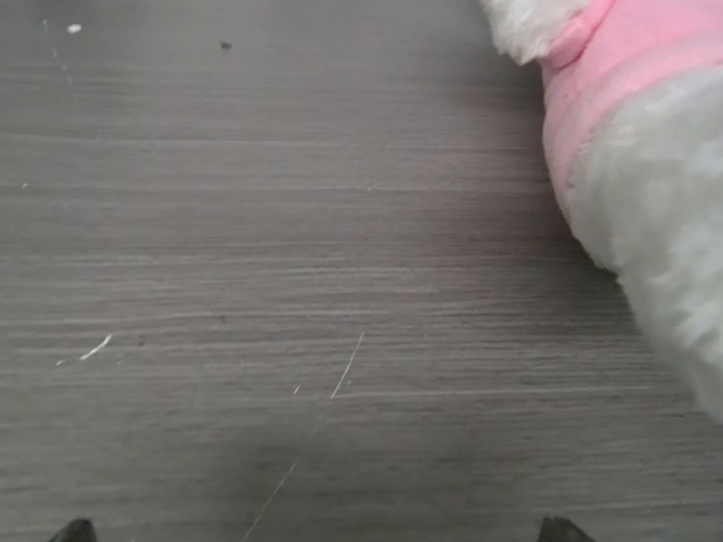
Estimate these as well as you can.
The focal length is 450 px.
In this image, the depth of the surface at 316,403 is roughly 0.15 m.
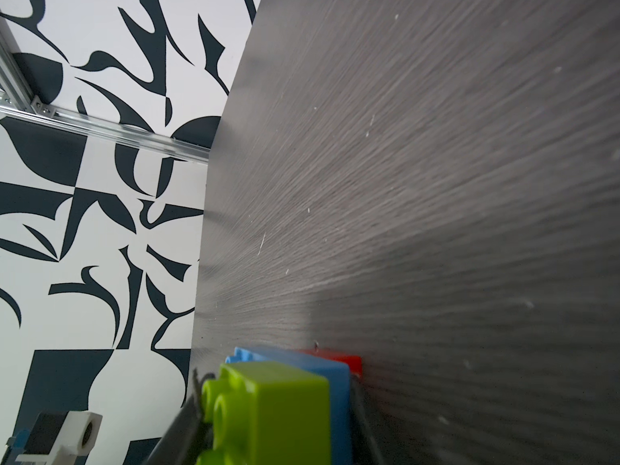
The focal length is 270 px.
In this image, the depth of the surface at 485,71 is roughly 0.08 m.
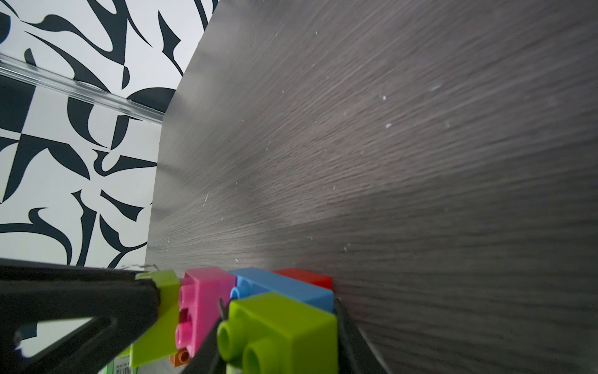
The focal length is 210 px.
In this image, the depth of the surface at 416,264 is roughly 0.08 m.
